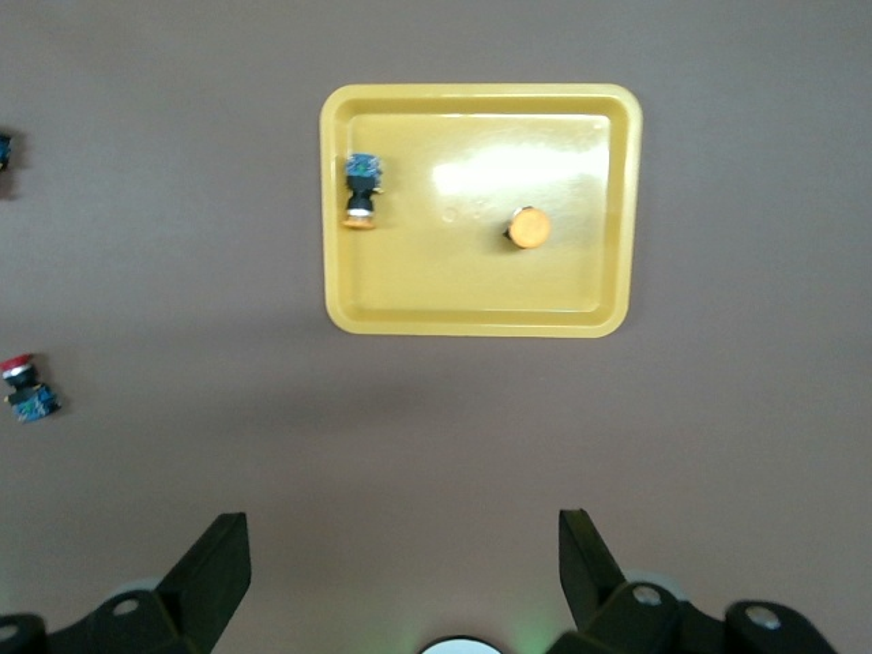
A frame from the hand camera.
Edge to edge, how wide is the yellow tray?
A) 13.1 inches
B) 27.9 inches
A)
